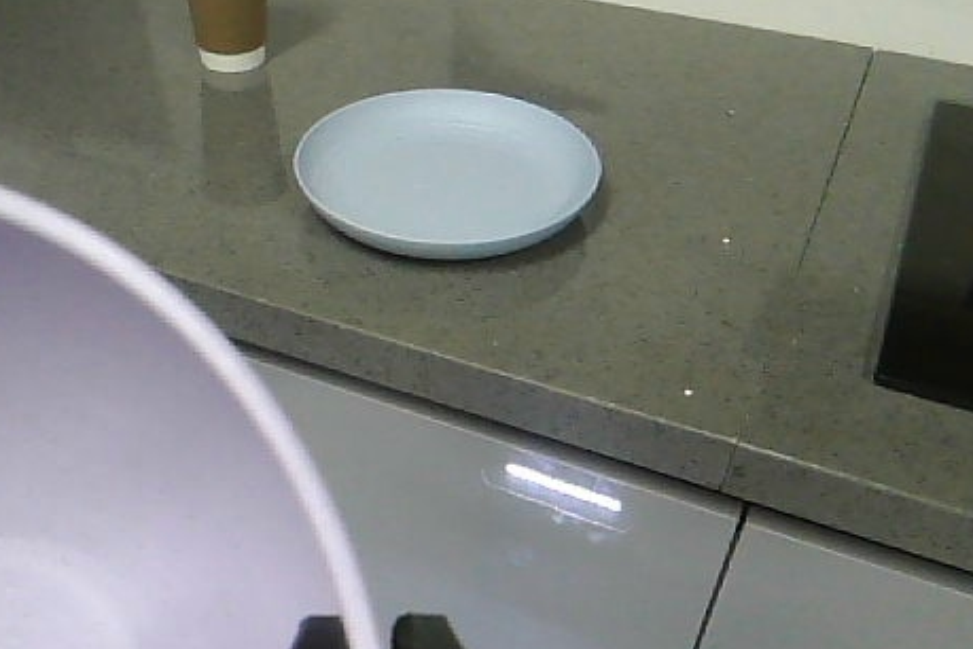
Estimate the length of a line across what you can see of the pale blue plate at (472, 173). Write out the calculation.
True span ≈ 22.0 cm
Edge pixels: (295, 173), (600, 173)
Span in pixels = 600 - 295 = 305 px
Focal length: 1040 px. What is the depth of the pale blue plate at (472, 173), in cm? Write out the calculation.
Distance = focal length * true span / span in pixels = 1040 * 22.0 / 305 = 75.0 cm
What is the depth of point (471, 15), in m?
1.036
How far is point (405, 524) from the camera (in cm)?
77.2
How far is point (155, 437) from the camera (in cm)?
14.5
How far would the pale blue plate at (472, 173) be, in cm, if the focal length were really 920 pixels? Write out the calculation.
Distance = focal length * true span / span in pixels = 920 * 22.0 / 305 = 66.4 cm
